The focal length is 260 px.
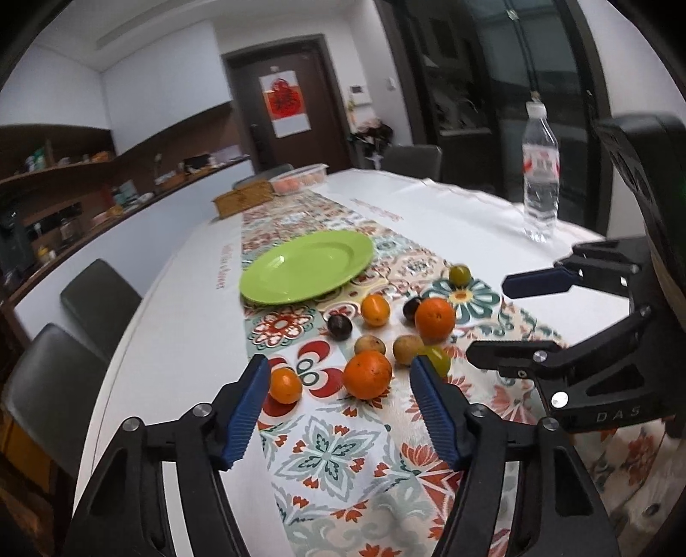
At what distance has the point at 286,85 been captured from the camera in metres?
1.894

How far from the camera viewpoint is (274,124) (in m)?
2.058

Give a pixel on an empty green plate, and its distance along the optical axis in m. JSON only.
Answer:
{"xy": [307, 266], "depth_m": 0.428}

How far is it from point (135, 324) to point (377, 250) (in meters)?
0.515

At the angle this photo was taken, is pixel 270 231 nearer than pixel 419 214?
No

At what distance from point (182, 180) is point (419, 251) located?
2.094 meters

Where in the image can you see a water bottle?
(540,171)

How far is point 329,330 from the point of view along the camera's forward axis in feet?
0.959

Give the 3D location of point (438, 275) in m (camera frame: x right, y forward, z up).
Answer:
(0.130, 0.329, 0.021)

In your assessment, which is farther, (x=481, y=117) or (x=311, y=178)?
(x=481, y=117)

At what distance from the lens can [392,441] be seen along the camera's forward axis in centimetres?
17.0

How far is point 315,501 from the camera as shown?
14.1 centimetres

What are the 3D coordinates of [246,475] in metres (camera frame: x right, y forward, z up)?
(-0.075, 0.165, -0.149)

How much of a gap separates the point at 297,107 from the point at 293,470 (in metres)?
2.684

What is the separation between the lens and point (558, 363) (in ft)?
0.251

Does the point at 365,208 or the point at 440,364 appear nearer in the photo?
the point at 440,364

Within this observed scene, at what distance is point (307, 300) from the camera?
35.5cm

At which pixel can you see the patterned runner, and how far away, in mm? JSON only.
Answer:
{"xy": [330, 446], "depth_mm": 179}

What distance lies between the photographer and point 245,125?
1888 millimetres

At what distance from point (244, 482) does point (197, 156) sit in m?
2.367
